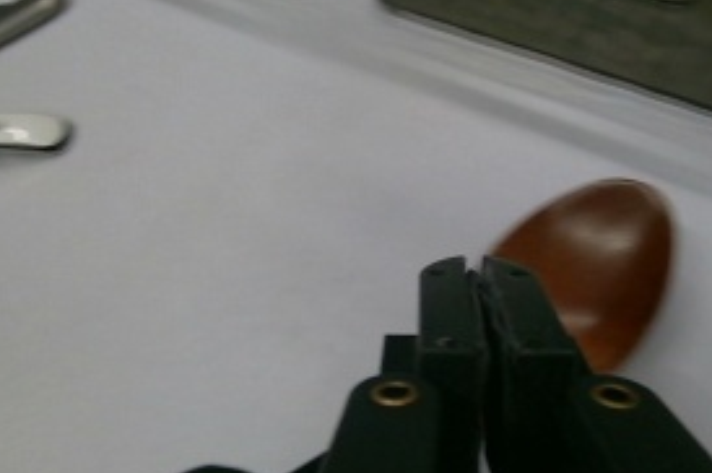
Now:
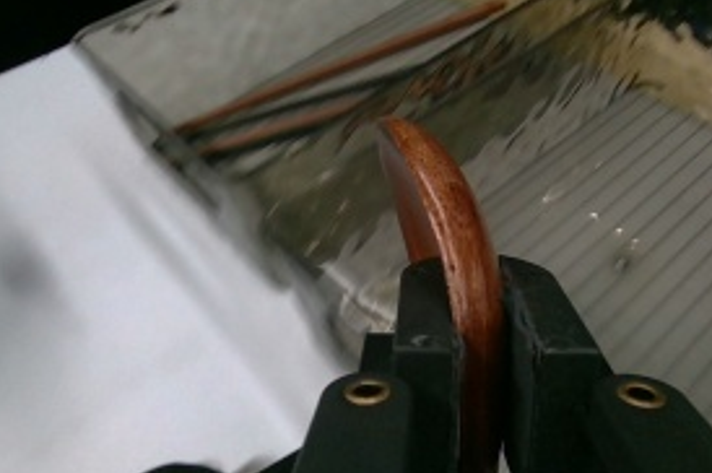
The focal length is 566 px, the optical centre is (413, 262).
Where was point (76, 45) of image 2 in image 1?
out of view
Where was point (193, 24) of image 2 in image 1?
out of view
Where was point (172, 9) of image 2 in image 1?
out of view
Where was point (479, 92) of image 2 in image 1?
out of view
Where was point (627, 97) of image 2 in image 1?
out of view
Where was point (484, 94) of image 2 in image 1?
out of view
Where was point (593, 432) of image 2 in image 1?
on the gripper
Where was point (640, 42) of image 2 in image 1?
out of view
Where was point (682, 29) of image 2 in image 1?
out of view
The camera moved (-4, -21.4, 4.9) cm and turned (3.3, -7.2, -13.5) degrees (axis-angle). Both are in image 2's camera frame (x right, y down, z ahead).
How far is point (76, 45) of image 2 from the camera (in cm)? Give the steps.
Match in image 1: out of view, so can't triangulate
Depth ≈ 28.5 cm
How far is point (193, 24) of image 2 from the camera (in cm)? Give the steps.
Match in image 1: out of view, so can't triangulate
Depth ≈ 32.2 cm
